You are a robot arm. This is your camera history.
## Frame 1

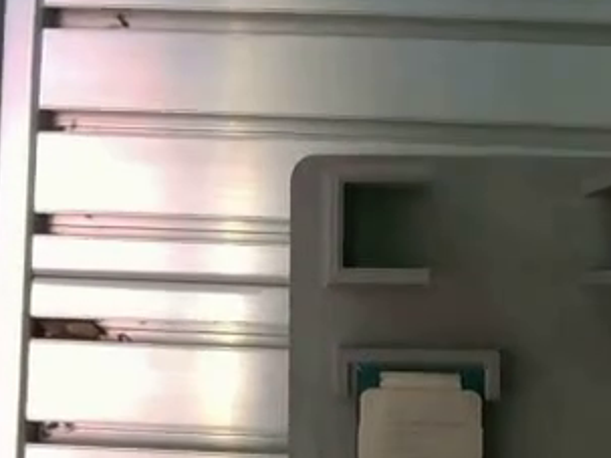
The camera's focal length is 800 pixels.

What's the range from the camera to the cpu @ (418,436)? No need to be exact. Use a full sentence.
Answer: The range from the camera to the cpu @ (418,436) is 276 mm.
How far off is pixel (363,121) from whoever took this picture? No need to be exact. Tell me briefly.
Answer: The distance between the lens and pixel (363,121) is 304 mm.
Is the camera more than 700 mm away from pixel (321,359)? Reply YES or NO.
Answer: NO
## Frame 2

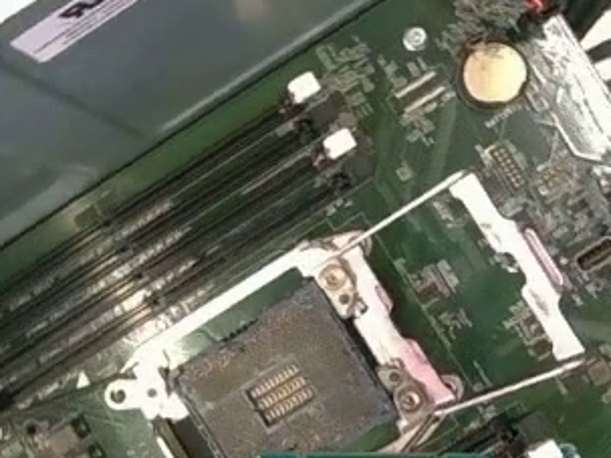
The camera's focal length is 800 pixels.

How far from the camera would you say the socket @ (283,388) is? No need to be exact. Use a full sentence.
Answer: Looking through the camera, the socket @ (283,388) is about 263 mm away.
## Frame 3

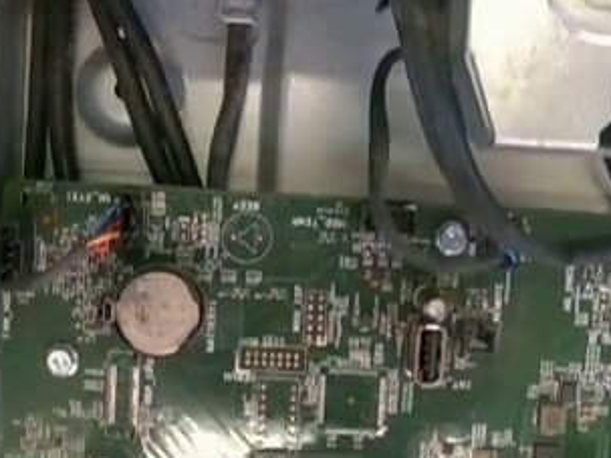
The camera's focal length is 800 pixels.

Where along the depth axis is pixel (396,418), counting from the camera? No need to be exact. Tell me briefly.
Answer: The depth of pixel (396,418) is 204 mm.
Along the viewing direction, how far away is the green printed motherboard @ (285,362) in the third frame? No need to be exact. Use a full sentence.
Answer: Along the camera's viewing axis, the green printed motherboard @ (285,362) in the third frame is 202 mm out.
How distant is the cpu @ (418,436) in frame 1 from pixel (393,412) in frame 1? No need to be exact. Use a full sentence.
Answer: Between pixel (393,412) in frame 1 and the cpu @ (418,436) in frame 1, the distance is 12 mm.
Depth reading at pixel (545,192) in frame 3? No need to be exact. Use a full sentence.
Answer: In camera coordinates, pixel (545,192) in frame 3 has a depth of 214 mm.
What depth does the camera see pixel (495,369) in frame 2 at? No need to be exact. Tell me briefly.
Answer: Pixel (495,369) in frame 2 sits 261 mm from the camera.
